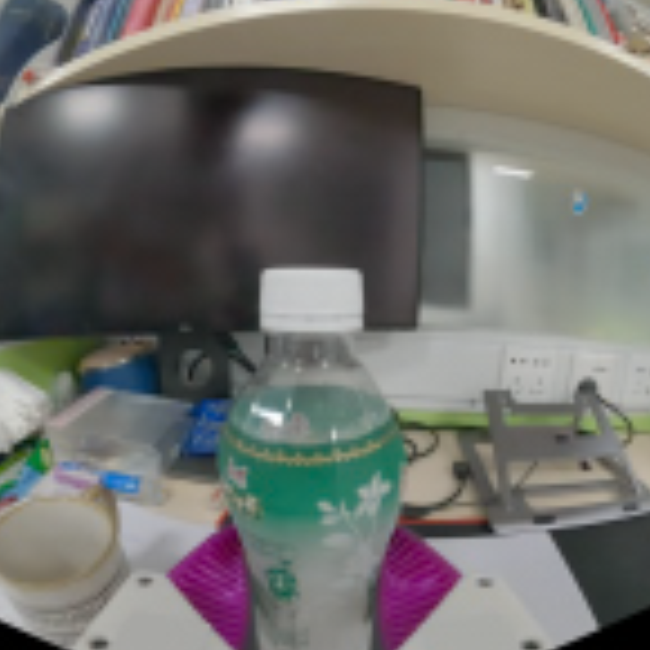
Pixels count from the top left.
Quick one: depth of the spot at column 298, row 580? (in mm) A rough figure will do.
about 97 mm
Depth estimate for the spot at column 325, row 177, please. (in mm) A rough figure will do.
about 429 mm
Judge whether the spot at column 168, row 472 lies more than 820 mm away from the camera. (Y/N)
N
